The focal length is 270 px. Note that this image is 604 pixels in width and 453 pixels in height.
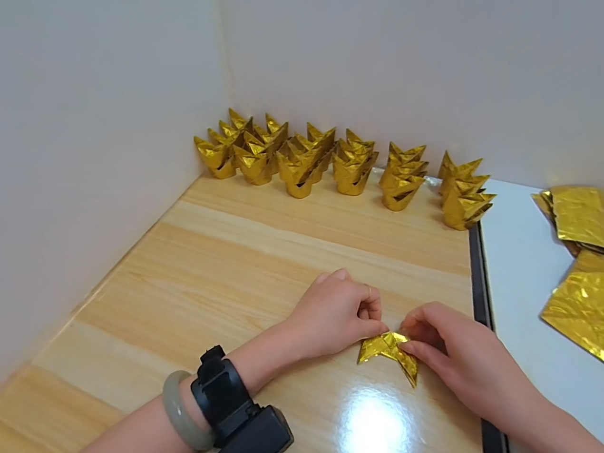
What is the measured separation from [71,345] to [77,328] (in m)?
0.021

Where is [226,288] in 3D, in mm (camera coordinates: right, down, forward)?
(-97, 79, 344)

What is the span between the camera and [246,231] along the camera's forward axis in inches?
16.03

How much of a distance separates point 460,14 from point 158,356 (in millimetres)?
802

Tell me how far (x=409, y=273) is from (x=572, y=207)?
0.278m

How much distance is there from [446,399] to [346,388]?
9.7cm

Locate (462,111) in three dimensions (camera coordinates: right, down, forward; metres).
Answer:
(0.388, -0.279, 0.655)

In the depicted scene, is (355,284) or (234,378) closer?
(234,378)

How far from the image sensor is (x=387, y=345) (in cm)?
29.4

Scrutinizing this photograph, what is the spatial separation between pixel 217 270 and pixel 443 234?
329 millimetres

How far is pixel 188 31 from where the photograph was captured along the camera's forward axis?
1.548 feet

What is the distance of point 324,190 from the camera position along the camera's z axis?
469 mm

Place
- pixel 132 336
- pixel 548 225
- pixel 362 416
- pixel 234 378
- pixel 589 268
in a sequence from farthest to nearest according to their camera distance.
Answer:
pixel 548 225, pixel 589 268, pixel 132 336, pixel 362 416, pixel 234 378

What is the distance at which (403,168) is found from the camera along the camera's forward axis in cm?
44.4

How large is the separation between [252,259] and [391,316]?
0.626 feet

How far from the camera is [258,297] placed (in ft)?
1.105

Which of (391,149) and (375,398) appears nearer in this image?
(375,398)

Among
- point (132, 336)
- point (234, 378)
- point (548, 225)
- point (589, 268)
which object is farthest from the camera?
point (548, 225)

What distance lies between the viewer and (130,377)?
0.273 m

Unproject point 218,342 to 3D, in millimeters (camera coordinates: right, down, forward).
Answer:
(-92, 128, 298)

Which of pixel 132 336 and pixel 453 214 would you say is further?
pixel 453 214

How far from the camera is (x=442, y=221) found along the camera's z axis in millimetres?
414

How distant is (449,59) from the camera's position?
618 mm
